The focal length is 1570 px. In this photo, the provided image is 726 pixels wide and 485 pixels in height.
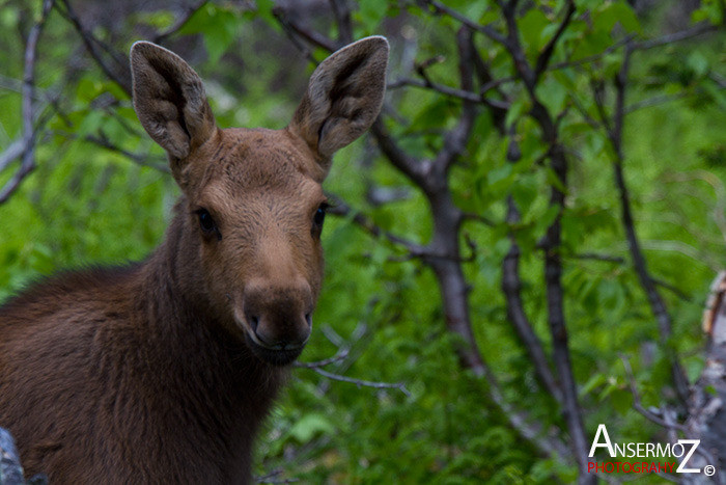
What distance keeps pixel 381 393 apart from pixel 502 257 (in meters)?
3.02

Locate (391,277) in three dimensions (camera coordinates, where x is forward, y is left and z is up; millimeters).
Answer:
(13531, -246, -304)

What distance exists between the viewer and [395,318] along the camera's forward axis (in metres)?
14.6

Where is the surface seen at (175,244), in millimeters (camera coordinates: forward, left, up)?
(8219, 981, -11)

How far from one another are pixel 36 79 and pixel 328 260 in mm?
8730

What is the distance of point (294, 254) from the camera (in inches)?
284

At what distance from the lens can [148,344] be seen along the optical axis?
7984 mm

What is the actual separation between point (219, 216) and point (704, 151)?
625 centimetres

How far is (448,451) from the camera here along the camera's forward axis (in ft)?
39.7

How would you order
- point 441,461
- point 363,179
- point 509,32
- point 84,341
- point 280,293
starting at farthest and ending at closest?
point 363,179, point 441,461, point 509,32, point 84,341, point 280,293

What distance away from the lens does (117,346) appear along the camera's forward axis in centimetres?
791

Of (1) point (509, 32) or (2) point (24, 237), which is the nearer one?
(1) point (509, 32)

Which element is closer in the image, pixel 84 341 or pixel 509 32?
pixel 84 341

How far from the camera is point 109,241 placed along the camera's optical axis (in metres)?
15.4

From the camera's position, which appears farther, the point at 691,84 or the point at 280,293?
the point at 691,84

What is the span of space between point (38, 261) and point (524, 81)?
147 inches

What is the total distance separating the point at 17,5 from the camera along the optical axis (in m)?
22.0

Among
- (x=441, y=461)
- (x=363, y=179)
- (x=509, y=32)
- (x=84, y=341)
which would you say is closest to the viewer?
(x=84, y=341)

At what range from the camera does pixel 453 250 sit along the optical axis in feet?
42.7

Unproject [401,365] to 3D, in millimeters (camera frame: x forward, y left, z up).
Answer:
(12898, -320, -1007)

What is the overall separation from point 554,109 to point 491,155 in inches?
124

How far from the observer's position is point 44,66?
2495 cm

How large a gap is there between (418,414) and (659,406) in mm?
2600
